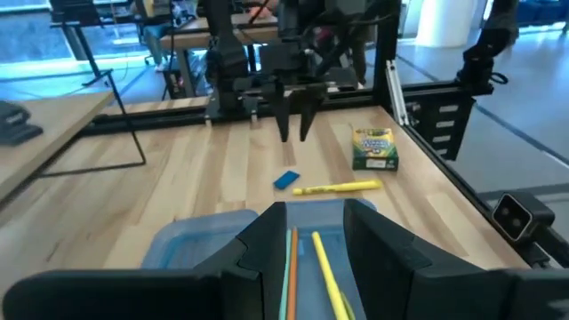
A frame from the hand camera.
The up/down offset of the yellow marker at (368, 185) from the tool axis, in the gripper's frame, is 128 mm down.
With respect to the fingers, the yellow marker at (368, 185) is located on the right.
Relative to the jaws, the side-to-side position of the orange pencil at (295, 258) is 1 mm left.
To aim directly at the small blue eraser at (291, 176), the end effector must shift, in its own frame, down.
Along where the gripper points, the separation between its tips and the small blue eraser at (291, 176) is 350 mm.
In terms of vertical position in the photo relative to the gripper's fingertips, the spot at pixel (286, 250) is further down.
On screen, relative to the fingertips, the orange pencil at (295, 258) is lower.
